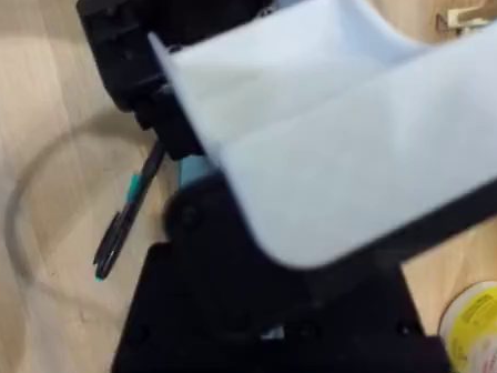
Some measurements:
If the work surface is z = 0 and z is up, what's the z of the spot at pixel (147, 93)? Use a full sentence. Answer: Relative to the work surface, the height of the spot at pixel (147, 93) is 16.7 cm.
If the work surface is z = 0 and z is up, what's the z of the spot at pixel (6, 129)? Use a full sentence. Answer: Relative to the work surface, the height of the spot at pixel (6, 129) is 0.0 cm.
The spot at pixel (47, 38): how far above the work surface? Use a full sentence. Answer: Measured up from the work surface, the spot at pixel (47, 38) is at 0.0 cm.
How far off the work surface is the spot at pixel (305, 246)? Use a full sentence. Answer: Relative to the work surface, the height of the spot at pixel (305, 246) is 28.6 cm.
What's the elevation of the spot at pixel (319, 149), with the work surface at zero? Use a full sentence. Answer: Relative to the work surface, the height of the spot at pixel (319, 149) is 28.4 cm.
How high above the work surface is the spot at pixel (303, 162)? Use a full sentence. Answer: The spot at pixel (303, 162) is 28.4 cm above the work surface.
